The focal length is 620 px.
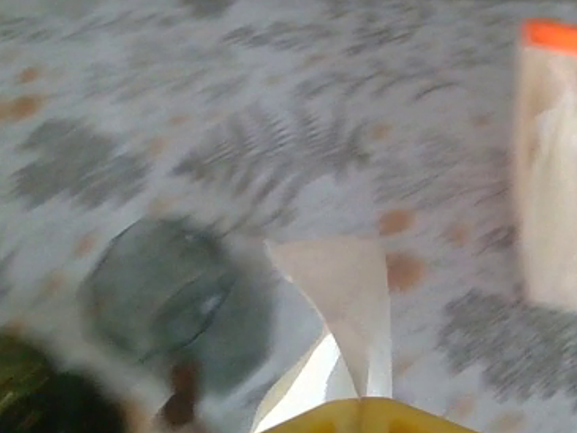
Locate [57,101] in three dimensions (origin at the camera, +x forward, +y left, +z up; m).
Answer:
(0.569, 0.205, 0.103)

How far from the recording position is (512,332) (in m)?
0.388

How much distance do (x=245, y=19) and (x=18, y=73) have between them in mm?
219

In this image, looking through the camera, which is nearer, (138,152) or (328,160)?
(328,160)

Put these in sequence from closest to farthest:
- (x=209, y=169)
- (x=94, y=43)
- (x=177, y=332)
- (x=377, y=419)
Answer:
(x=377, y=419)
(x=177, y=332)
(x=209, y=169)
(x=94, y=43)

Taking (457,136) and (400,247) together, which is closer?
(400,247)

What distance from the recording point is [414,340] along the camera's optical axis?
40.0 centimetres

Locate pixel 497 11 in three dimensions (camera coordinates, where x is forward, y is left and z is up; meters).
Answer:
(0.514, -0.181, 0.178)

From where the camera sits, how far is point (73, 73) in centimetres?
58.2

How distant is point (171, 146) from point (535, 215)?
29.9cm

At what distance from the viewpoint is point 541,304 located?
39.0 cm

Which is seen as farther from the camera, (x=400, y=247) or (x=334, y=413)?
(x=400, y=247)

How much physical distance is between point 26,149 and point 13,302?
14.2cm

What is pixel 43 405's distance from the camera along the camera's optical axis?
0.371 m

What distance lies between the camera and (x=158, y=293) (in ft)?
1.136

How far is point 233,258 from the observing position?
0.458m

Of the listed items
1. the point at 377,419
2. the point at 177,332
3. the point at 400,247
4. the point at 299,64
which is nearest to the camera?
the point at 377,419

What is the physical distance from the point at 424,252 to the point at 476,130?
11.0 centimetres

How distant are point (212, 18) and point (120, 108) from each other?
121 millimetres

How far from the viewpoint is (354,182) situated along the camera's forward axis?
46.6 centimetres

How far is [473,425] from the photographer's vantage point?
0.368m

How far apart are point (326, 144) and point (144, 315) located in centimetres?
21.1

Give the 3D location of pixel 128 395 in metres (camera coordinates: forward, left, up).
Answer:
(0.426, 0.105, -0.119)
